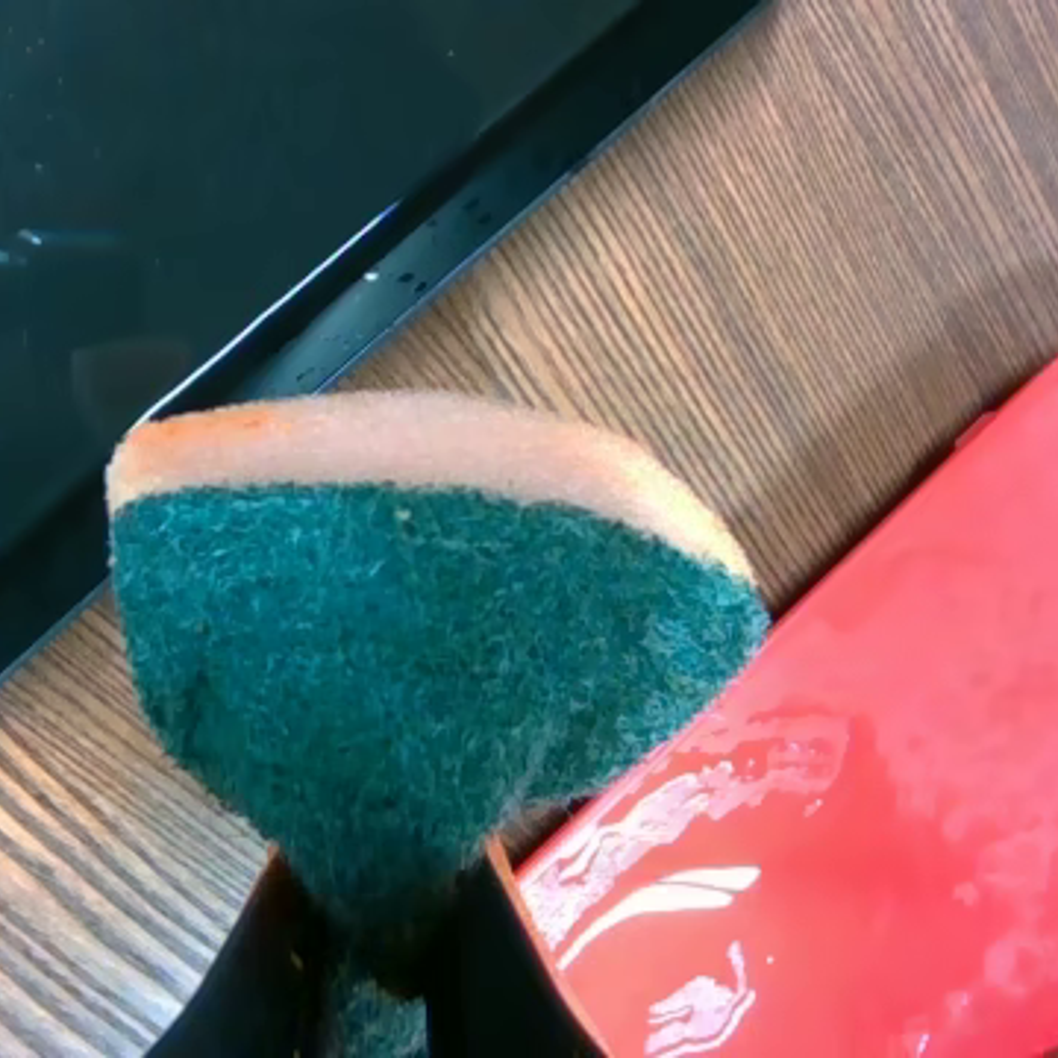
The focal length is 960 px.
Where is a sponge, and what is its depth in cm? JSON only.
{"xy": [439, 603], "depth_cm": 7.0}
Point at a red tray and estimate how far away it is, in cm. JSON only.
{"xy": [962, 850], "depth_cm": 27.3}
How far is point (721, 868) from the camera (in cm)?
24.6
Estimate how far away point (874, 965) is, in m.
0.272
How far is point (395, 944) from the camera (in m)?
0.076
